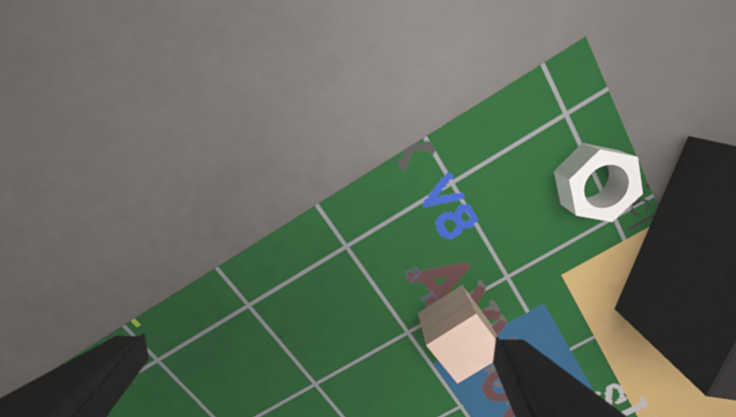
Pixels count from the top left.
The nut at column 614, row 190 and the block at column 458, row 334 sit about 8.3 cm from each other.
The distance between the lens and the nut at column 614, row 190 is 17.3 cm.
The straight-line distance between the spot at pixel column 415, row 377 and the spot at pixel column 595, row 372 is 8.6 cm.
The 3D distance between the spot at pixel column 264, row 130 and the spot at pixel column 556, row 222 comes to 12.3 cm.
